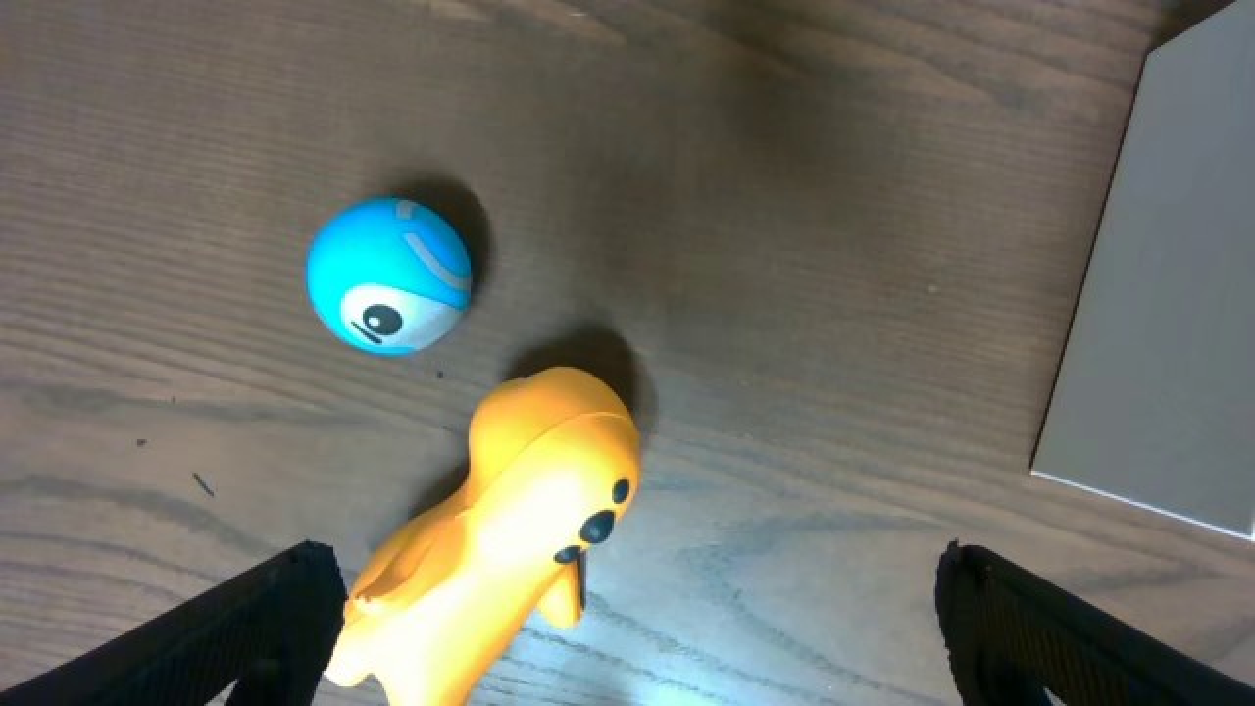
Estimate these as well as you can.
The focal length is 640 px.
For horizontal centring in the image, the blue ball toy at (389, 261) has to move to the right.
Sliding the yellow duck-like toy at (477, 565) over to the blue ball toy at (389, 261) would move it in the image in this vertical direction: up.
